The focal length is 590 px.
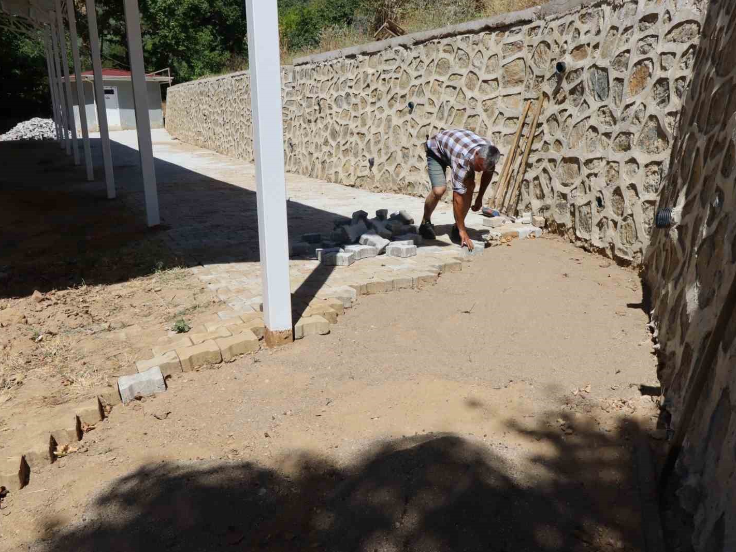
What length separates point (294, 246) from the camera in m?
6.09

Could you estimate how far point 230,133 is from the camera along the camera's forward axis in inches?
707

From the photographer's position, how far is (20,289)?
528 cm

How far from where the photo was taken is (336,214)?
8335 millimetres

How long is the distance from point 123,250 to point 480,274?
382 centimetres

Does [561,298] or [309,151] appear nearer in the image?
[561,298]

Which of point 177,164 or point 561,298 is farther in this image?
point 177,164

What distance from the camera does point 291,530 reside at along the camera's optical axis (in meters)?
2.31

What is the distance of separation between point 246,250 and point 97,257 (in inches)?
60.2

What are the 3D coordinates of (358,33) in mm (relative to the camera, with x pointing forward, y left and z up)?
(14324, 236, 5910)

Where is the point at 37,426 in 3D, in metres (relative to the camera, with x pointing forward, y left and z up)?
(3.01, 1.67, -0.76)

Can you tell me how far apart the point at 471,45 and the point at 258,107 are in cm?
554

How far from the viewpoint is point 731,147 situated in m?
2.92

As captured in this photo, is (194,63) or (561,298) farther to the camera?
(194,63)

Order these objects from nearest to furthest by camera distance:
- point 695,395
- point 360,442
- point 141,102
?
point 695,395 → point 360,442 → point 141,102

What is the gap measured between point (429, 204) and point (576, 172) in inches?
64.4

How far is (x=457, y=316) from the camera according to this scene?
4421 millimetres

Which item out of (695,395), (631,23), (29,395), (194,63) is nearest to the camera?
(695,395)

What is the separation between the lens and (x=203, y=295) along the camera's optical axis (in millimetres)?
4871

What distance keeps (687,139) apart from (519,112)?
323cm

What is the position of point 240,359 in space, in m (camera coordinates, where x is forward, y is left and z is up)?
(3.84, 0.83, -0.54)

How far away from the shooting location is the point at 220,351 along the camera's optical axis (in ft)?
12.4

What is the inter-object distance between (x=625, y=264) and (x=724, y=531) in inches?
157
